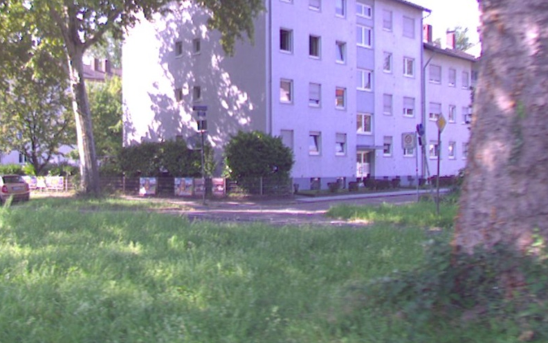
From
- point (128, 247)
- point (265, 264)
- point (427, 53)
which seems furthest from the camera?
point (427, 53)

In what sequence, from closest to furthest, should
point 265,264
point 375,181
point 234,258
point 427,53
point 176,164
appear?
point 265,264 → point 234,258 → point 176,164 → point 375,181 → point 427,53

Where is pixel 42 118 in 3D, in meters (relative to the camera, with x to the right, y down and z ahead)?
(-14.57, -3.25, 42.16)

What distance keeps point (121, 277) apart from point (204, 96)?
3293 cm

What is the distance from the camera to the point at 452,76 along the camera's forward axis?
55.7m

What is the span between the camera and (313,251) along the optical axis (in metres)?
9.01

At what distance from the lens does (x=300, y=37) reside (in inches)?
1565

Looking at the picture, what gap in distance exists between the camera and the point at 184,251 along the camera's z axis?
8.93 m

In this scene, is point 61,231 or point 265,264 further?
point 61,231

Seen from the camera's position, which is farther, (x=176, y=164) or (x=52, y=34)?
(x=52, y=34)

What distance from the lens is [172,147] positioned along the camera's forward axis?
1366 inches

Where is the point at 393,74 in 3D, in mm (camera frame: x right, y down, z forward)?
(8037, -6416, 48214)

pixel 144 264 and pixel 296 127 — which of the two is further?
pixel 296 127

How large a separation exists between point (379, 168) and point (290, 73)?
427 inches

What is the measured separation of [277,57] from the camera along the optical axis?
37974 millimetres

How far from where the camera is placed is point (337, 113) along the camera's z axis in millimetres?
42663

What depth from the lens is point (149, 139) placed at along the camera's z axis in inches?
1689

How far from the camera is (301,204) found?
34289mm

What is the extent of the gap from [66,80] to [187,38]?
24.7 feet

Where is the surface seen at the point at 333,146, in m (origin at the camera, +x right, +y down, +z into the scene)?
(3.46, -1.46, 42.19)

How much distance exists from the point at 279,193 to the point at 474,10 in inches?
1136

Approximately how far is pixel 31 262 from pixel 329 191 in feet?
94.1

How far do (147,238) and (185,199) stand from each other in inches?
898
